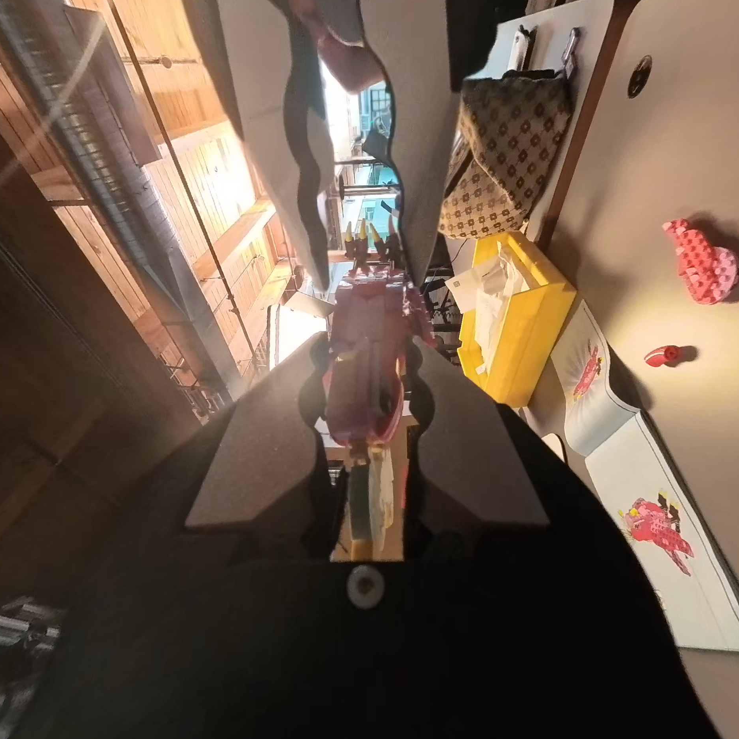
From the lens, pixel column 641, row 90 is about 0.353 m away.
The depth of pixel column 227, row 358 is 3.195 m.
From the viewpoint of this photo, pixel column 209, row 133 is 3.705 m away.
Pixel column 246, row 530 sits 0.062 m from the camera.
